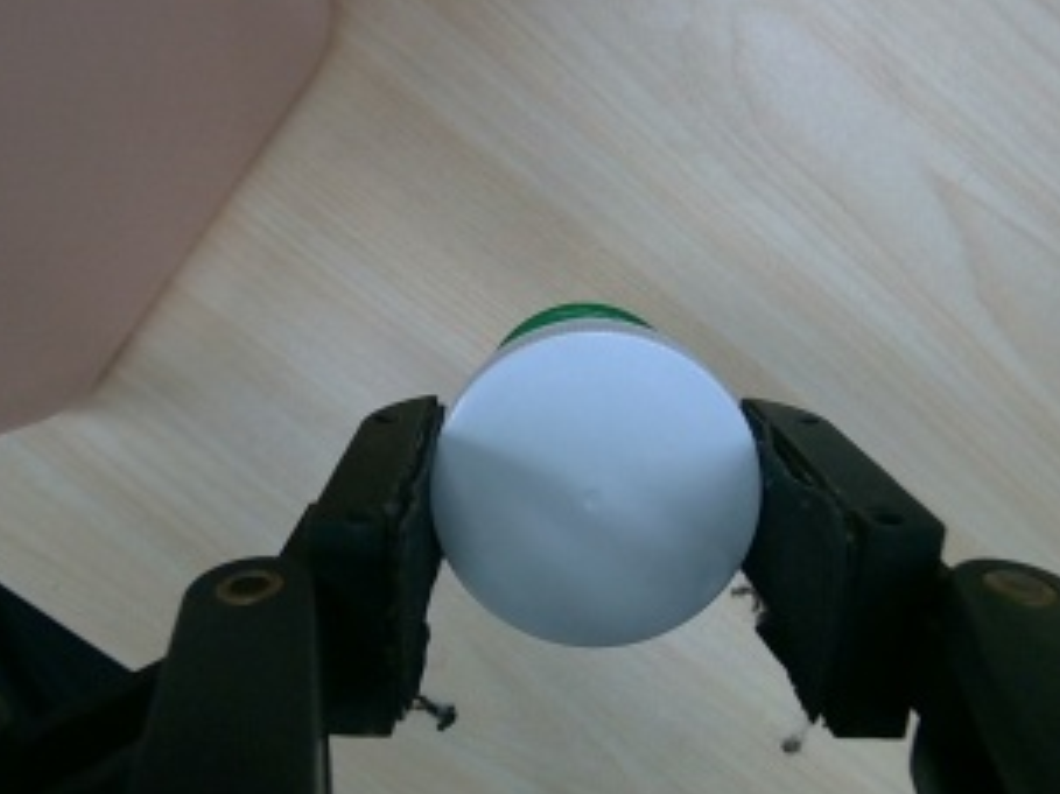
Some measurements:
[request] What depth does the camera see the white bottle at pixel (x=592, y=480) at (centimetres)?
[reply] 7.6 centimetres.
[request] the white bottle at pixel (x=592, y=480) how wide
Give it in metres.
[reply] 0.035 metres.
